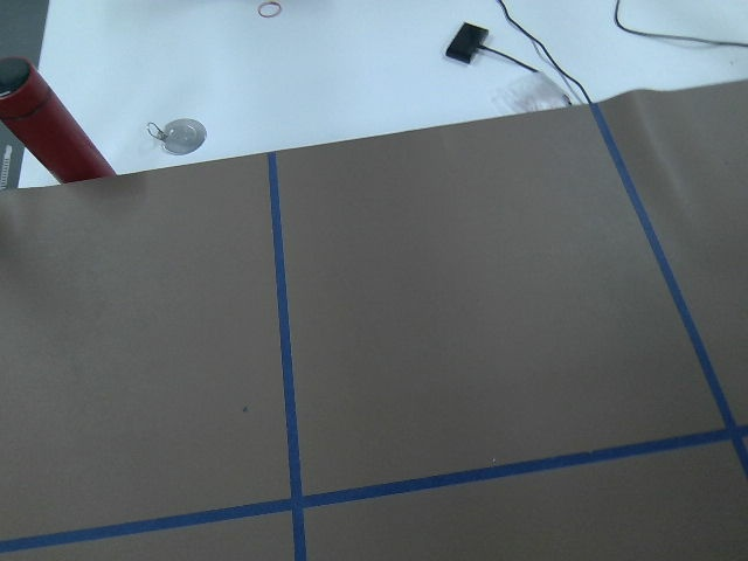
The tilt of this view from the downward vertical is 25°.
